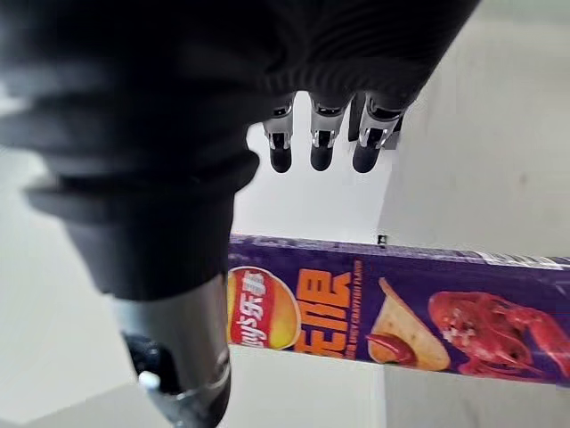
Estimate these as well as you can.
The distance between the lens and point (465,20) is 2in.
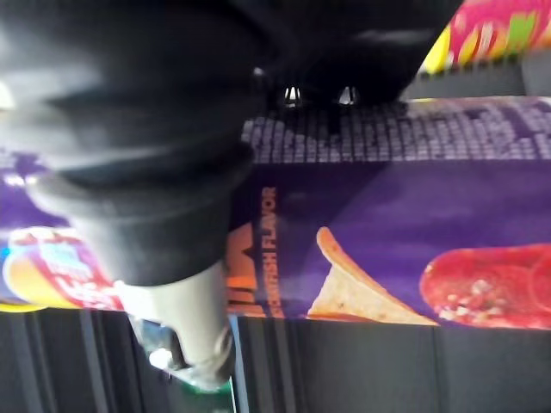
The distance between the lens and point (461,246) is 3in.
